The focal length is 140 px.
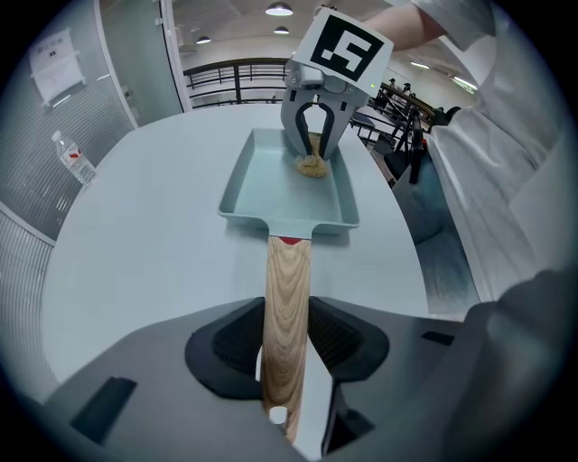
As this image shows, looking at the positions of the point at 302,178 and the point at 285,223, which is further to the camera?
the point at 302,178

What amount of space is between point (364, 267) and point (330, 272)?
1.90 inches

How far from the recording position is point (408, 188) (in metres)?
0.266

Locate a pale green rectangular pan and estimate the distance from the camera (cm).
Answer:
(287,185), 20.2 cm

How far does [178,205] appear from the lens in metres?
0.173

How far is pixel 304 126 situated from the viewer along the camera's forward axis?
0.174 m

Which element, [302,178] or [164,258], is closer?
[164,258]

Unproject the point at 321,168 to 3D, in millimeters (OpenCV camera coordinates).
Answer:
(56, -99, 198)

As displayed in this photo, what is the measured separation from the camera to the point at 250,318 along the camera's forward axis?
0.074m

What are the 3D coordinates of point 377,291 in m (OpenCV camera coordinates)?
(0.114, 0.075, 0.141)

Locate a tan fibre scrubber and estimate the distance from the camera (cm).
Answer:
(312,164), 19.8 cm

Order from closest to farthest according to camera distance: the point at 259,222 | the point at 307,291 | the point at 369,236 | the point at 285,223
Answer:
the point at 307,291 < the point at 285,223 < the point at 259,222 < the point at 369,236

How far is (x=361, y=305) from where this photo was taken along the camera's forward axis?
0.134 metres

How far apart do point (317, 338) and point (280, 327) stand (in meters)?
0.028

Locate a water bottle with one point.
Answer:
[75,157]

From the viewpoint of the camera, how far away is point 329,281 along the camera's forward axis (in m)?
0.146

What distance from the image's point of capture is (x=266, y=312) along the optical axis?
0.304ft

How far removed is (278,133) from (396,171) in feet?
2.591

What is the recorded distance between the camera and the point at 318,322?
80 mm

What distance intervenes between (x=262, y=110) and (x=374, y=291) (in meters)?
0.515
